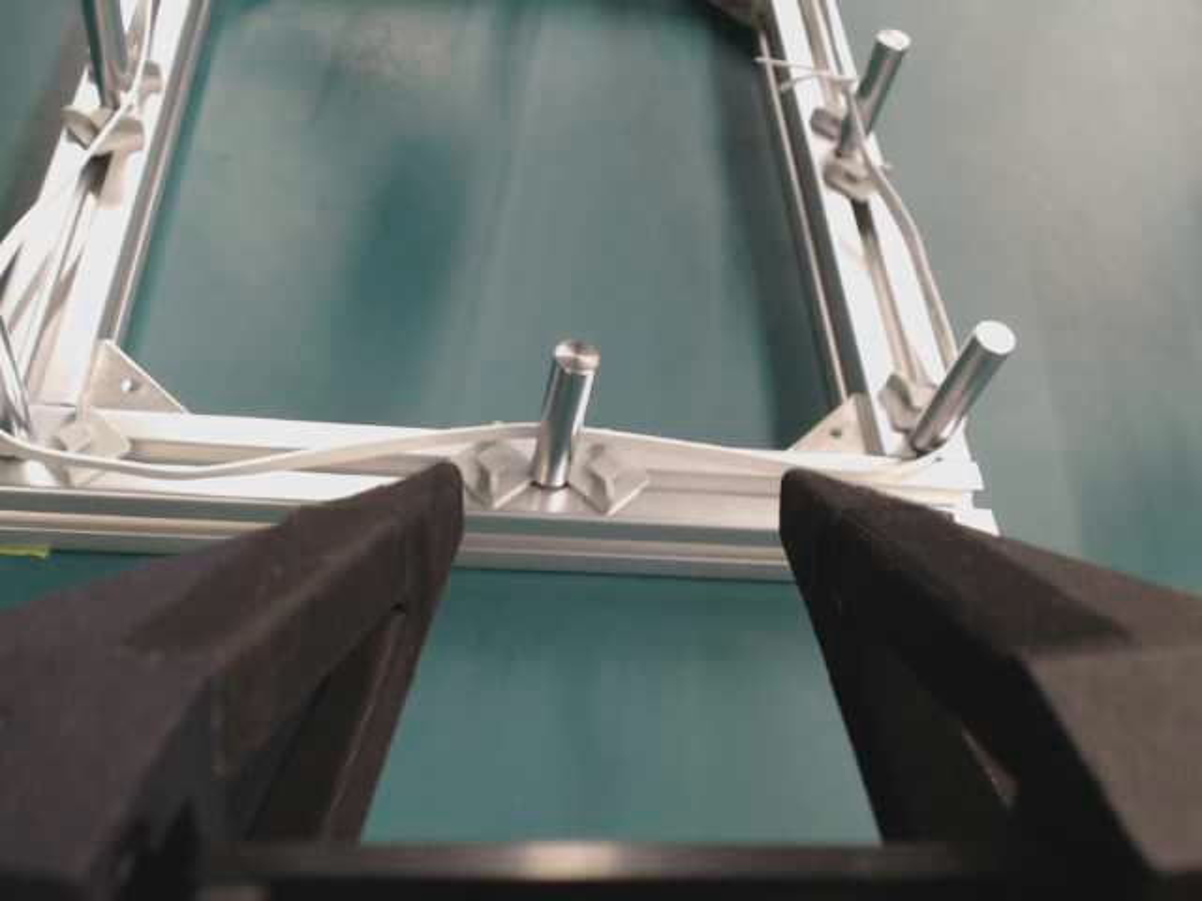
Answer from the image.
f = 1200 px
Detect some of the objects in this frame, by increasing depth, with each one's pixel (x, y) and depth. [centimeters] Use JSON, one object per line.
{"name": "metal rod", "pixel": [575, 365], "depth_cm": 30.8}
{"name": "metal rod", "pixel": [990, 344], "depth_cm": 34.0}
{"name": "aluminum frame", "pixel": [708, 511], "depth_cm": 35.6}
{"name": "white cable", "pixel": [769, 462], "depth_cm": 36.6}
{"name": "metal rod", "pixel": [119, 49], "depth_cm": 40.4}
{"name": "metal rod", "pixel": [891, 47], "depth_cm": 43.2}
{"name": "white cable", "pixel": [893, 198], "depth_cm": 45.2}

